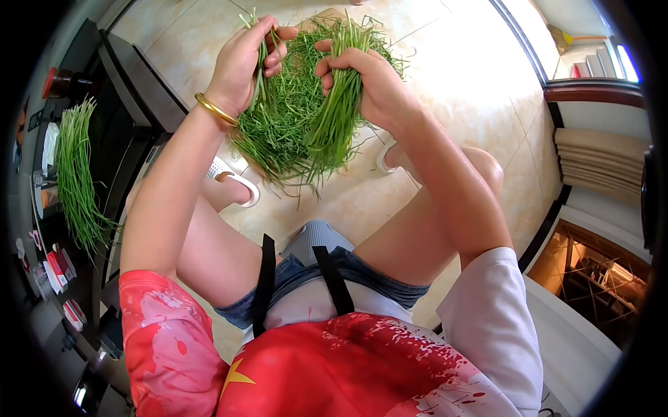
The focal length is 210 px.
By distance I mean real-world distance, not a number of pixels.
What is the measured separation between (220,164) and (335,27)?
622 mm

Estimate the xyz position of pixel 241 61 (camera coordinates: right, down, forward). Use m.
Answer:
(-0.090, -0.136, 0.162)

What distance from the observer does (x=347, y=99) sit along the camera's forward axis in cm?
23.1

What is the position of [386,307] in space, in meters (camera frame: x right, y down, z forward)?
(0.096, 0.194, 0.346)

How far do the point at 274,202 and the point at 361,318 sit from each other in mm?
543

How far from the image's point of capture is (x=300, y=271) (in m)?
0.431

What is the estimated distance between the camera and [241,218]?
0.695 m

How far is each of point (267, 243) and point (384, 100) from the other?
1.160 feet

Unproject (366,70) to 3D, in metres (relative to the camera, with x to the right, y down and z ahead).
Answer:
(0.033, -0.130, 0.184)

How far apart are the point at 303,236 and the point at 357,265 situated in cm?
32.0

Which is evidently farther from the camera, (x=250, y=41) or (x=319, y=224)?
(x=319, y=224)

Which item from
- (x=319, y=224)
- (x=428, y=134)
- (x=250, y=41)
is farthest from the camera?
(x=319, y=224)

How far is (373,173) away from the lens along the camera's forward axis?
734 mm

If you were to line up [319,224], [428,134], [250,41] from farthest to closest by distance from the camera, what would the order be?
[319,224]
[428,134]
[250,41]

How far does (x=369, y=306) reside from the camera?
0.327 meters

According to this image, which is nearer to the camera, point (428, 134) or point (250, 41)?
point (250, 41)

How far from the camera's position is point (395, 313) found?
13.56 inches

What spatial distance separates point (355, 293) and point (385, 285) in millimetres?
71

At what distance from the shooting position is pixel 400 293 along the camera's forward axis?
0.368 meters

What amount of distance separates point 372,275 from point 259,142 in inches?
20.12

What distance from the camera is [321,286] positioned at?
1.163 ft

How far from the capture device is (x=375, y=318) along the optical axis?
9.30 inches
